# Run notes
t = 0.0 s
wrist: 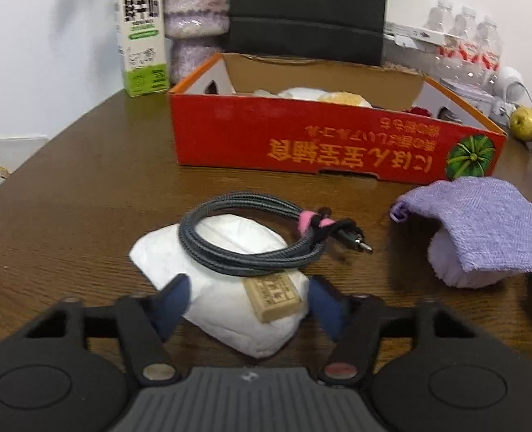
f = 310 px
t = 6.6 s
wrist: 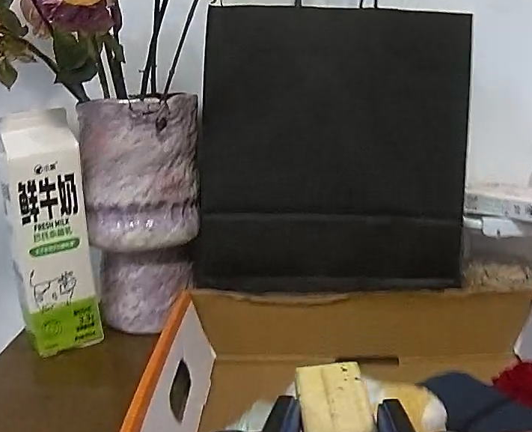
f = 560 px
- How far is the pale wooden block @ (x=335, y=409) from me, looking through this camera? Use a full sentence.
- The distance from the camera to the pale wooden block @ (x=335, y=409) is 0.147m.
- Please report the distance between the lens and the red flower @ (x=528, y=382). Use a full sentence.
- The range from the camera to the red flower @ (x=528, y=382) is 0.392m.
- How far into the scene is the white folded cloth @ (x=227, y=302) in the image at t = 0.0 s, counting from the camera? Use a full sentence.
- Relative to the camera, the white folded cloth @ (x=227, y=302) in the image at t = 0.0 s sits at a depth of 0.158m.
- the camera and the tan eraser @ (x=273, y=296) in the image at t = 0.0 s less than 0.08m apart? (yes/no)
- No
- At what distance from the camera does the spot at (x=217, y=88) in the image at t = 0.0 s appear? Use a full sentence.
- Seen from the camera, the spot at (x=217, y=88) in the image at t = 0.0 s lies at a depth of 0.382m.
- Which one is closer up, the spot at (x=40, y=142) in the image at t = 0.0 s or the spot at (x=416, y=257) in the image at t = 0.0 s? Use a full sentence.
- When the spot at (x=40, y=142) in the image at t = 0.0 s and the spot at (x=416, y=257) in the image at t = 0.0 s are compared by distance to the camera, the closer is the spot at (x=416, y=257) in the image at t = 0.0 s.
